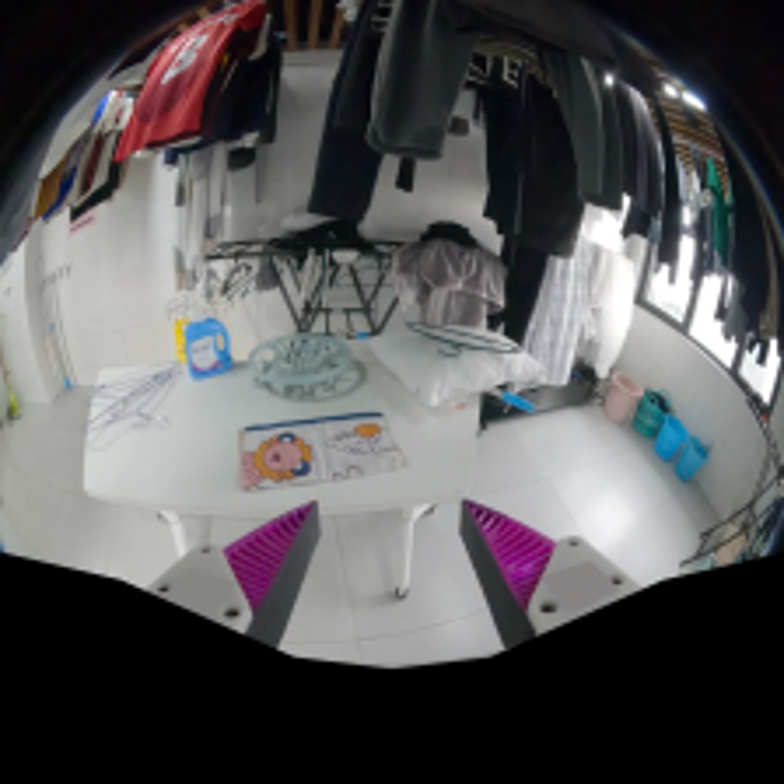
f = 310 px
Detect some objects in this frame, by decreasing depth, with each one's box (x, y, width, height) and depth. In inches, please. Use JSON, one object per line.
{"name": "pink bucket", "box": [602, 374, 42, 50], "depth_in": 86.6}
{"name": "black pants", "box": [490, 242, 60, 101], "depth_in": 57.7}
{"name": "black metal drying rack", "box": [206, 242, 196, 94], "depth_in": 55.2}
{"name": "white pillow", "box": [368, 332, 178, 74], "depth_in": 32.9}
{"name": "blue detergent bottle", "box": [186, 318, 45, 64], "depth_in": 32.2}
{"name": "cartoon zipper pouch", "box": [242, 413, 164, 77], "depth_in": 25.5}

